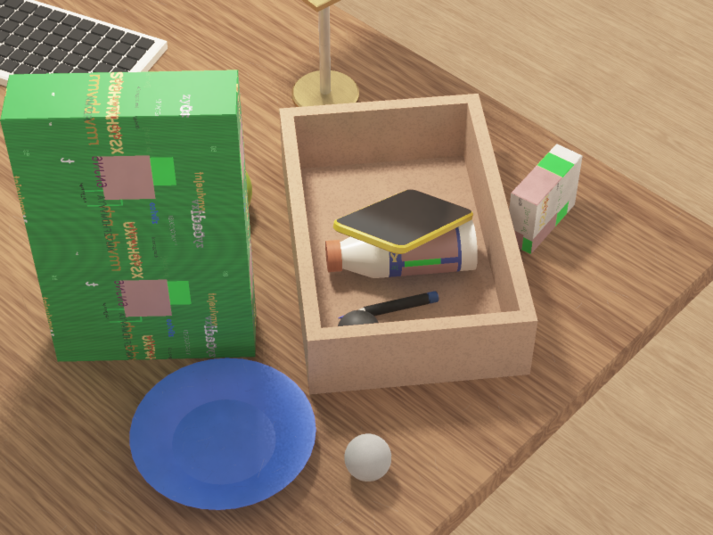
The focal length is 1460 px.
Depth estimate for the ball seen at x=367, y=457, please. 1.21 m
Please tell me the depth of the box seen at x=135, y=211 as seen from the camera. 1.18 m
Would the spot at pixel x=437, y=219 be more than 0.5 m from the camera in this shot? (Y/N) Y
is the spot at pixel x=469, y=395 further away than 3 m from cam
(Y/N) N
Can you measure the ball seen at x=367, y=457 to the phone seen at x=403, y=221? 0.23 m
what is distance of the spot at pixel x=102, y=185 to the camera 1.16 m
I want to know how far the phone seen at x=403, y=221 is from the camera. 1.31 m
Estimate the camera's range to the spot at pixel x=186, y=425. 1.27 m
